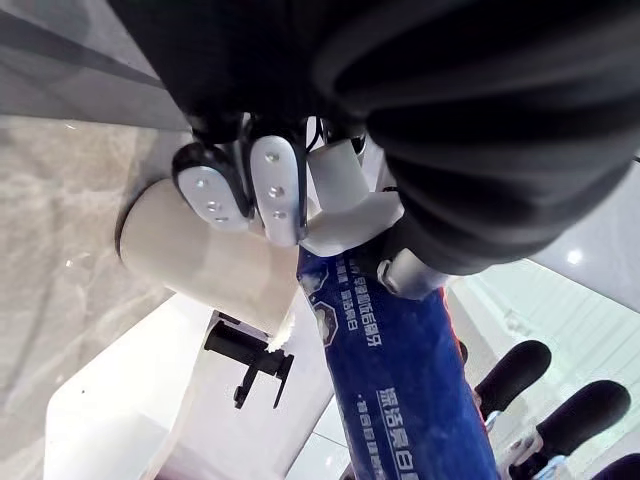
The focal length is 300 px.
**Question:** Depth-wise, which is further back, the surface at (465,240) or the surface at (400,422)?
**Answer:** The surface at (400,422) is deeper.

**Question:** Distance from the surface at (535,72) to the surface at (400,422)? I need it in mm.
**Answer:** approx 96mm

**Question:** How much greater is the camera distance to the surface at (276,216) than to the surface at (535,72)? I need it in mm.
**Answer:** It's 61mm deeper.

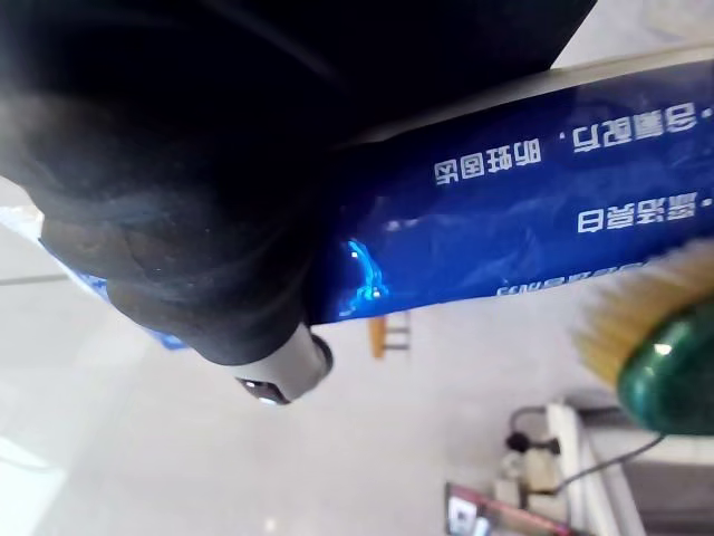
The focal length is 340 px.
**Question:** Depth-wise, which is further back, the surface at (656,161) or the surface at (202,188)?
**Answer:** The surface at (656,161) is deeper.

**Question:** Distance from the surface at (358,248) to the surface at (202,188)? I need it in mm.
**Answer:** approx 41mm

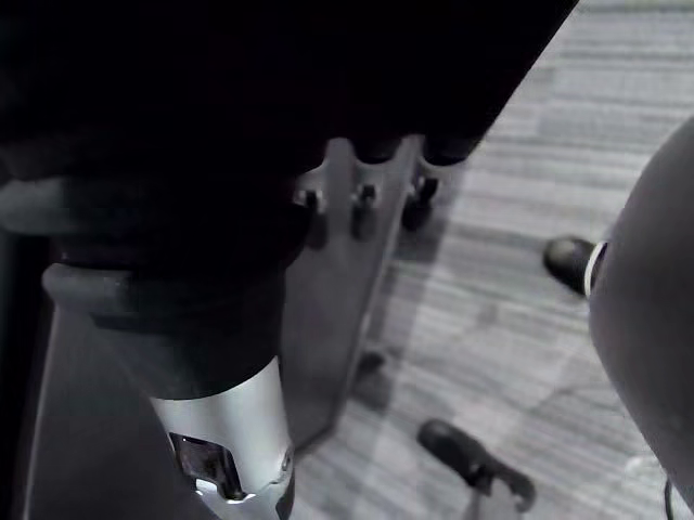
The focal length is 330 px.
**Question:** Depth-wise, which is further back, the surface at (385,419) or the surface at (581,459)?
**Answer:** The surface at (385,419) is deeper.

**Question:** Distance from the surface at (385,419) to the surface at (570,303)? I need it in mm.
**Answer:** approx 372mm

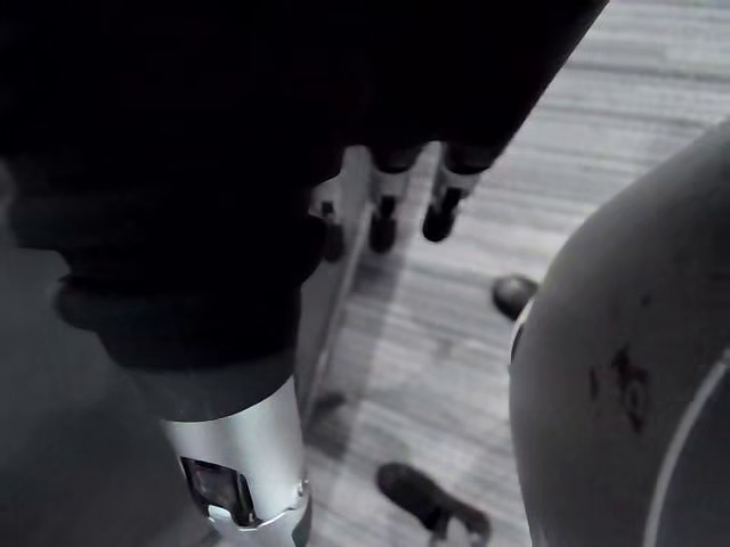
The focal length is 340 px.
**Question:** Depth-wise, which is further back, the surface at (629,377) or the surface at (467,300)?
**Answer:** The surface at (467,300) is deeper.

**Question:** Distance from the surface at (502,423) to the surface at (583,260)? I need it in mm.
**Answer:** approx 541mm

